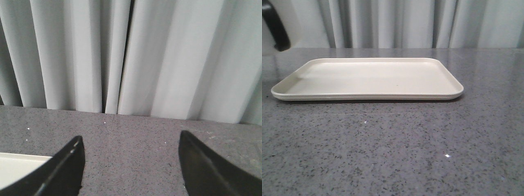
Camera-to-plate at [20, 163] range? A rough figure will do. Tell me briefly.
Roughly 49 cm from the viewpoint.
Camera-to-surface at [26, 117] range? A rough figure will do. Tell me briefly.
Roughly 64 cm from the viewpoint.
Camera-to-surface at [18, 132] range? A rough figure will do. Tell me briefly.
Roughly 59 cm from the viewpoint.
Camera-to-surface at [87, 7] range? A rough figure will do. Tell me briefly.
Roughly 50 cm from the viewpoint.
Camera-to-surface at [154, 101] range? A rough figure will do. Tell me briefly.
Roughly 71 cm from the viewpoint.
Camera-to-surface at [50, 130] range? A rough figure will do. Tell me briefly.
Roughly 60 cm from the viewpoint.
